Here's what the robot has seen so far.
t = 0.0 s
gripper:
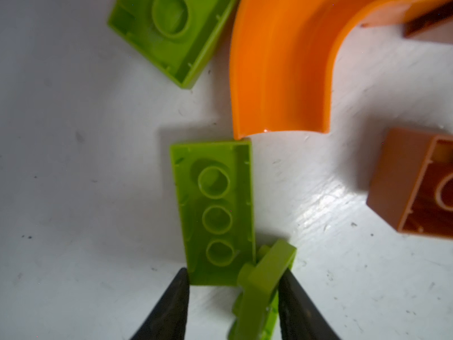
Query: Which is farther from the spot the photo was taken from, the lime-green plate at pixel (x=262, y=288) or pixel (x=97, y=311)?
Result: pixel (x=97, y=311)
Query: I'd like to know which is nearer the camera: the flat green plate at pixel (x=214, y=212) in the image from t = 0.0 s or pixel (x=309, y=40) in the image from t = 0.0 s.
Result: pixel (x=309, y=40) in the image from t = 0.0 s
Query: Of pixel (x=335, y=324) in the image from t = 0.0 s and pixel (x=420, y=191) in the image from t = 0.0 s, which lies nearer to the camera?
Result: pixel (x=420, y=191) in the image from t = 0.0 s
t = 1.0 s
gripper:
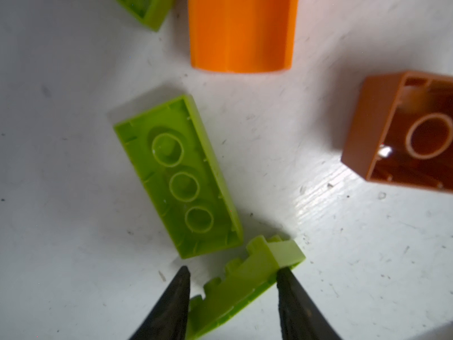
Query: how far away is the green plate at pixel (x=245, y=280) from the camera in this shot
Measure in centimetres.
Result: ~7.7 centimeters
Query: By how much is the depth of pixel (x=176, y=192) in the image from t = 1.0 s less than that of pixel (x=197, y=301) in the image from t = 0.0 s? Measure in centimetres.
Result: 3.0 centimeters
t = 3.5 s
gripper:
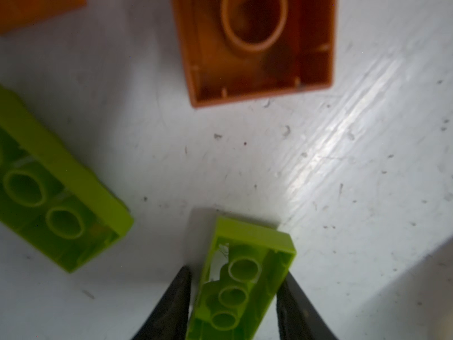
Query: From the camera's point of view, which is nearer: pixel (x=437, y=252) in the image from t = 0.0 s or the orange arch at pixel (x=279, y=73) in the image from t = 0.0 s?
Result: the orange arch at pixel (x=279, y=73) in the image from t = 0.0 s
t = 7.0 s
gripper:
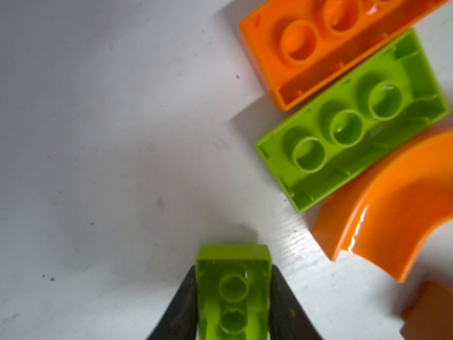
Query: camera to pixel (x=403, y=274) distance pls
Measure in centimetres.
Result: ~7.6 centimeters
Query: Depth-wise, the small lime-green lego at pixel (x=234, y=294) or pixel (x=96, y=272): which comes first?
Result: the small lime-green lego at pixel (x=234, y=294)
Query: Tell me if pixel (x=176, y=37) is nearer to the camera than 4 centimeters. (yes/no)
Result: no
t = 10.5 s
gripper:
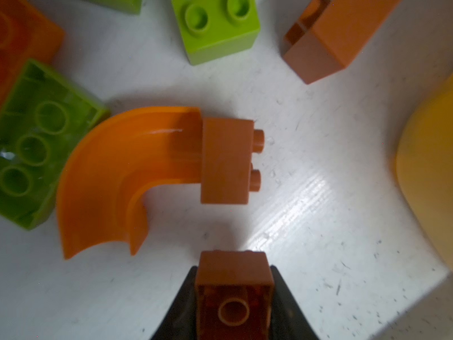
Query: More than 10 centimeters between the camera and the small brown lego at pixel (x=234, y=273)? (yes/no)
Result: no
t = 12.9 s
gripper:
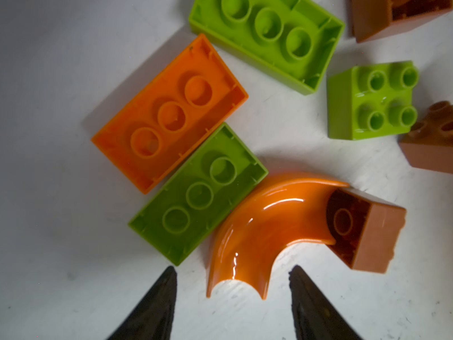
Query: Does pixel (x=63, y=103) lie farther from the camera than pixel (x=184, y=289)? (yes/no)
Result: no
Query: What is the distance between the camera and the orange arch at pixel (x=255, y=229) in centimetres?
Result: ~10.3 centimeters
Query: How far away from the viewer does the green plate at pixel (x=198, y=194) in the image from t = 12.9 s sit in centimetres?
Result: ~9.6 centimeters
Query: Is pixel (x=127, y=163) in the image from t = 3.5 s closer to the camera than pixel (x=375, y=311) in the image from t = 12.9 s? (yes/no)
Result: yes
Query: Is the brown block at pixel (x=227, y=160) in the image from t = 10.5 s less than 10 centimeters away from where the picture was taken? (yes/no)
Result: yes
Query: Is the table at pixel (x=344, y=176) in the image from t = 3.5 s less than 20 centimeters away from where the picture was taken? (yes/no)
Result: yes
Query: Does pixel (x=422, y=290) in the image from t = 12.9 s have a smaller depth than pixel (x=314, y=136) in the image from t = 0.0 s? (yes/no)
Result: no
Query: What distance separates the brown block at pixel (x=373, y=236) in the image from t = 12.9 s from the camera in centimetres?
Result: ~8.5 centimeters
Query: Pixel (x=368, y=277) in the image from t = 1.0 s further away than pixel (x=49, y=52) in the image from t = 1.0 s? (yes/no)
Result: yes
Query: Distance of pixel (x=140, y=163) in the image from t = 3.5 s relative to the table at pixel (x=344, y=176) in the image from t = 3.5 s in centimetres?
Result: ~8.0 centimeters
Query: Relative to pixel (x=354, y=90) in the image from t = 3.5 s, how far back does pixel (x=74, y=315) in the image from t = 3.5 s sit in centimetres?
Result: ~5.0 centimeters
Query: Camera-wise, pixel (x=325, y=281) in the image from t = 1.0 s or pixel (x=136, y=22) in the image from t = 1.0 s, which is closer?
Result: pixel (x=136, y=22) in the image from t = 1.0 s
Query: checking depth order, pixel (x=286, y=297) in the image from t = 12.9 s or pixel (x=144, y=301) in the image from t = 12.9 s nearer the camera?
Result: pixel (x=144, y=301) in the image from t = 12.9 s
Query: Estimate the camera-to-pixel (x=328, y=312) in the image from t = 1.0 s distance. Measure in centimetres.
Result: ~11.4 centimeters
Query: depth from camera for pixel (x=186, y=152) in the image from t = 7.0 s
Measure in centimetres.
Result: ~8.6 centimeters
